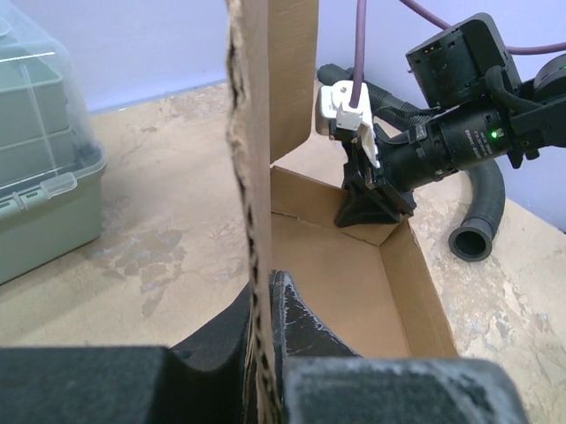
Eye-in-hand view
From where the camera sits, does pixel 441,329 lie nearer than pixel 141,177? Return JSON.
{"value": true}
Which sits closer to the camera, pixel 452,300 or pixel 143,39, in this frame? Return JSON.
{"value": "pixel 452,300"}
What depth would a depth sensor at the camera report for pixel 455,61 (m)? Return JSON.
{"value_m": 0.307}
How much is the distance from pixel 452,300 to pixel 141,177 (m)? Return JSON.
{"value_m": 0.425}
How far away does pixel 335,164 sit from the point where this was shot (m)? Return JSON.
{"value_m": 0.613}
